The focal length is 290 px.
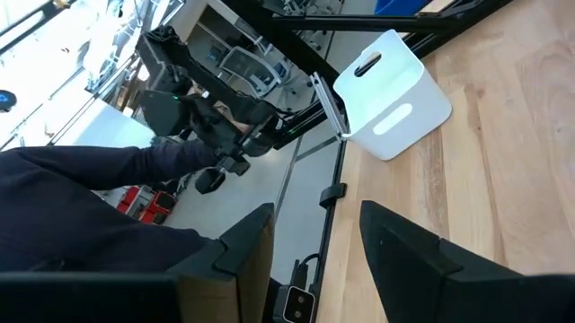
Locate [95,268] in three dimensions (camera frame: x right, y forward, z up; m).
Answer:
(-0.292, 0.436, -0.159)

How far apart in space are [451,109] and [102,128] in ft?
16.19

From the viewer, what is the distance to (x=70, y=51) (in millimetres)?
3932

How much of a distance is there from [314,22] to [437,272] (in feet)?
1.70

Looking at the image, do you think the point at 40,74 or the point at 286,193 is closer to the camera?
the point at 286,193

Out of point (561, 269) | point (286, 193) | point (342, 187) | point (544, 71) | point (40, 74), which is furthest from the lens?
point (40, 74)

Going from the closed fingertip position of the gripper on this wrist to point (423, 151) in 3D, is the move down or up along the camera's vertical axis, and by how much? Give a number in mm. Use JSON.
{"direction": "up", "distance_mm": 35}

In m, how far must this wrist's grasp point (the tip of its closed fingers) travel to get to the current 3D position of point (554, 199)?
0.26

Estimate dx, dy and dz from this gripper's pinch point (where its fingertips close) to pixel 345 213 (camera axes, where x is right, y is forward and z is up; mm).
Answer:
(78, 345, -59)

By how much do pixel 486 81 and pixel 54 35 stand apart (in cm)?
478.2

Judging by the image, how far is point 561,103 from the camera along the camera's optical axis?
0.28m

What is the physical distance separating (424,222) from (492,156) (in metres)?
0.10

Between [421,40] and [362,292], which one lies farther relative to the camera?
[421,40]

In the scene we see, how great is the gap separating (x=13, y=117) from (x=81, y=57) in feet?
3.85

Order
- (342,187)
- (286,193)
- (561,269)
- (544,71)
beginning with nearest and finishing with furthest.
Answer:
(561,269), (544,71), (342,187), (286,193)

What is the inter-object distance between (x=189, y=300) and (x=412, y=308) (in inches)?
2.26

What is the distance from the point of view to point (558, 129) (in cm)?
27.2

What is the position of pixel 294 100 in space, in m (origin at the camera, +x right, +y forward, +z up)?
(0.066, 3.415, 0.735)

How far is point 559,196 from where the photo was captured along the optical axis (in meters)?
0.24

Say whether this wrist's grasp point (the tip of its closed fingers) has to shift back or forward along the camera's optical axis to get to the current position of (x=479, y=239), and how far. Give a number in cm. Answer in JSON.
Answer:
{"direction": "forward", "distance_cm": 16.7}

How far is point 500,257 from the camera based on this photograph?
0.25 metres

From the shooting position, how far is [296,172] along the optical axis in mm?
2590

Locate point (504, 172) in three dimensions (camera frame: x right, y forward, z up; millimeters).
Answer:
(218, 291, -9)

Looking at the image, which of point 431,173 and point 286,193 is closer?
point 431,173

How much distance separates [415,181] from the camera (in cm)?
37.6

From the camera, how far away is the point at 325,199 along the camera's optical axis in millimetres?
500

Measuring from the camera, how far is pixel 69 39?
12.666 ft
